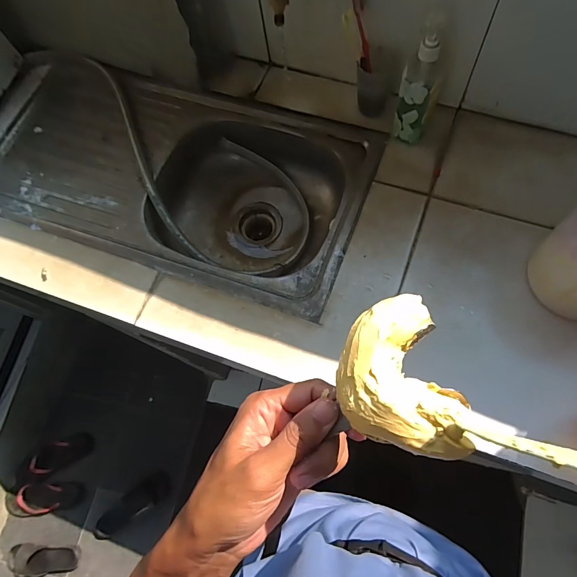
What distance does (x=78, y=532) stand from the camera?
4.200 ft

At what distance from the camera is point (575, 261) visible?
1.509 feet

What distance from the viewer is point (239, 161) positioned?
2.692 ft

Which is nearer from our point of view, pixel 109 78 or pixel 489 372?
pixel 489 372

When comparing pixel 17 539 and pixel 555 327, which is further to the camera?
pixel 17 539

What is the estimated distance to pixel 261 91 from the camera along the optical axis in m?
0.81

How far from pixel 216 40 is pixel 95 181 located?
0.37 meters

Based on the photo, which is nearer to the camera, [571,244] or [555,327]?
[571,244]

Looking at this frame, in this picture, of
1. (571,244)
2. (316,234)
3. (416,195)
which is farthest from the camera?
(316,234)

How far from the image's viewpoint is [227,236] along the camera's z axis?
2.646 feet

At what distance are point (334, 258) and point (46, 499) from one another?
1.46m

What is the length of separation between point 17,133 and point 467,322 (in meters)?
0.94

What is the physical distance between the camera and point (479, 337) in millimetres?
568

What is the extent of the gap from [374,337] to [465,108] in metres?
0.73

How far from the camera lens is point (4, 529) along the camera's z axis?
1354 mm

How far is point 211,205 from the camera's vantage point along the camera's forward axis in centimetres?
82.1

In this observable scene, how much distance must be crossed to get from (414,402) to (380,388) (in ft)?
0.05

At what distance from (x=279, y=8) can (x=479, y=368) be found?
2.123ft

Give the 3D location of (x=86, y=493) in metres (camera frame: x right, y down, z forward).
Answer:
(-0.721, 0.746, 1.307)

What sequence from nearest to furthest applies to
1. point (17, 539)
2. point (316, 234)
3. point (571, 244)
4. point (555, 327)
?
point (571, 244) → point (555, 327) → point (316, 234) → point (17, 539)

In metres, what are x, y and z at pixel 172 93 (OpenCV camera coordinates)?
(-0.236, -0.398, 0.832)

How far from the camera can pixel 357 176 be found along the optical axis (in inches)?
27.41

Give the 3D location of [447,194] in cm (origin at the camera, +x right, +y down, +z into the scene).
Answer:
(29.0, -16.5, 65.2)
